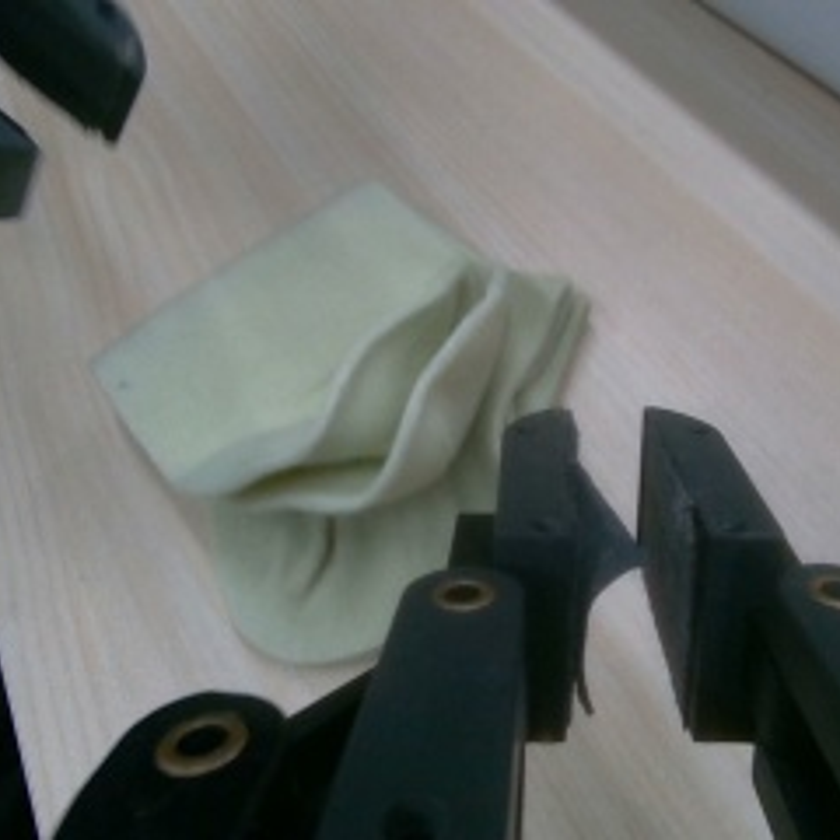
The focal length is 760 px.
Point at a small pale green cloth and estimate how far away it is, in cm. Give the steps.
Location: (320, 386)
Edges: (214, 512), (568, 287)
Size in pixels = sqrt((568 - 214)^2 + (512 - 287)^2) = 419 px
Actual size: about 9.7 cm
Depth = focal length * actual size / size in pixels = 760 * 9.7 / 419 = 17.6 cm
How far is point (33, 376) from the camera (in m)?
0.199
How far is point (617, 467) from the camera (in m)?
0.162
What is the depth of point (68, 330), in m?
0.205
